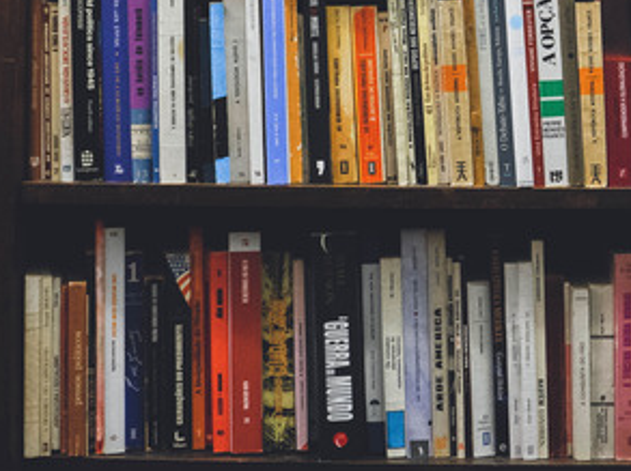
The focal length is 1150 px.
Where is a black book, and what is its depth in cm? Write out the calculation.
Location: (337, 345)
Edge pixels: (332, 233), (341, 457)
Span in the image = √((341 - 332)² + (457 - 233)²) = 224 px
Real span ≈ 22.5 cm
Distance from the camera = focal length · real span / span in the image = 1150 · 22.5 / 224 = 115.5 cm
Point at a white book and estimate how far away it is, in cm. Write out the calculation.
Location: (113, 338)
Edge pixels: (113, 229), (115, 452)
Span in the image = √((115 - 113)² + (452 - 229)²) = 223 px
Real span ≈ 22.6 cm
Distance from the camera = focal length · real span / span in the image = 1150 · 22.6 / 223 = 116.5 cm
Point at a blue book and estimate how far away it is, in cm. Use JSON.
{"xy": [274, 65], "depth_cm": 115.2}
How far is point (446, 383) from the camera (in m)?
1.169
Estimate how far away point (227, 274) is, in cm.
117.1
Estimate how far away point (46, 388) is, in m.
1.154
